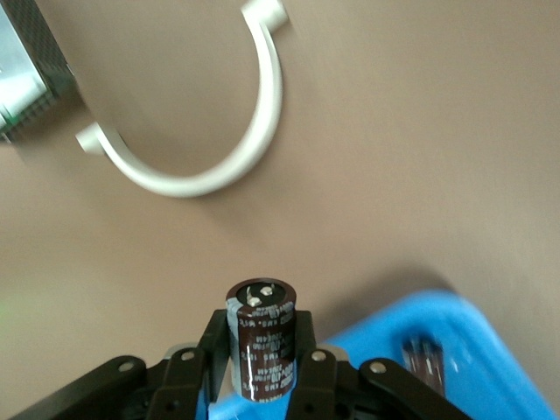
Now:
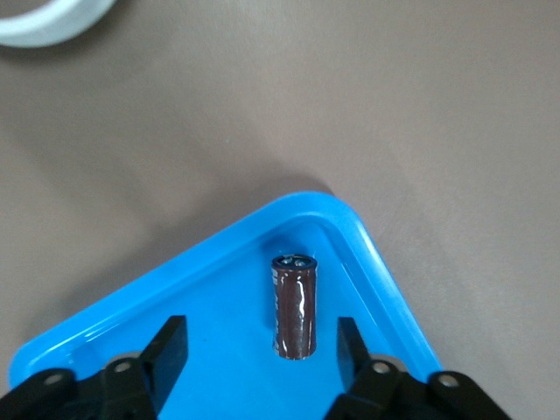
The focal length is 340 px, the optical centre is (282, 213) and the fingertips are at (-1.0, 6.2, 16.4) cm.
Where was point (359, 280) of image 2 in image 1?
[489, 369]
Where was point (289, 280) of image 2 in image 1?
[419, 361]
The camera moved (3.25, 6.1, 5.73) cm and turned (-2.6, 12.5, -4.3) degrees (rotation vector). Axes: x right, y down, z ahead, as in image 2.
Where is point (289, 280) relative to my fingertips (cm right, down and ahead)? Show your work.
Same point in image 1: (419, 361)
Lens distortion: small
Corrected for the turn = (419, 361) rotated by (2.6, -12.5, 4.3) degrees = (327, 342)
Disparity in y = 342 − 280 = 62 px
Pixels from centre = 342 − 213 = 129 px
Depth = (focal length × move down − pixels from centre × move ahead) ÷ disparity = (340 × 6.1 − 129 × 5.73) ÷ 62 = (2074 − 739.17) ÷ 62 = 1334.83 ÷ 62 = 21.5 cm
Right of the camera = (x − centre x) × depth ÷ focal length = (289 − 282) × 21.5 ÷ 340 = 0.4 cm
Down from the camera = (y − centre y) × depth ÷ focal length = (280 − 213) × 21.5 ÷ 340 = 4.2 cm
Offset = (right, down, depth) − fingertips = (0.4, 4.2, 21.5) − (-1.0, 6.2, 16.4) = (1.4, -2.0, 5.1) cm
Between the fingers? no
